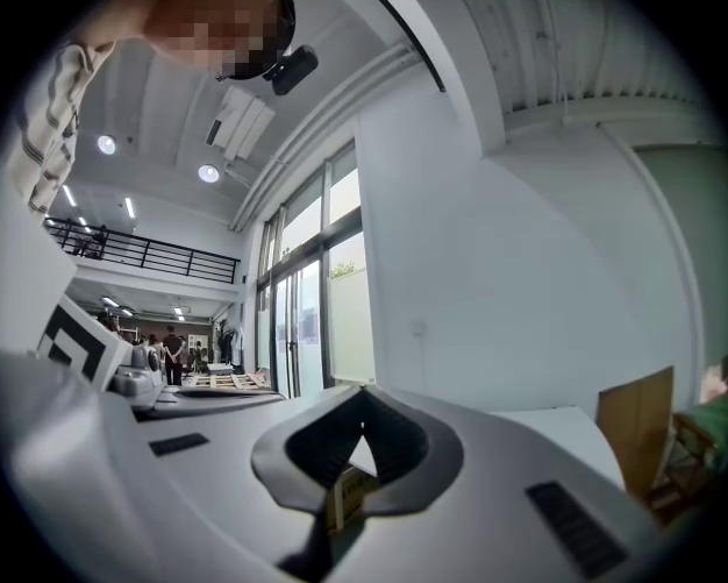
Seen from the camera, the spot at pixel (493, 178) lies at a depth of ninety-one centimetres.
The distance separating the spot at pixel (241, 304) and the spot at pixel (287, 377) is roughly two hundred forty-nine centimetres.
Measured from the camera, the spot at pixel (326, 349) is two hundred seven centimetres away.
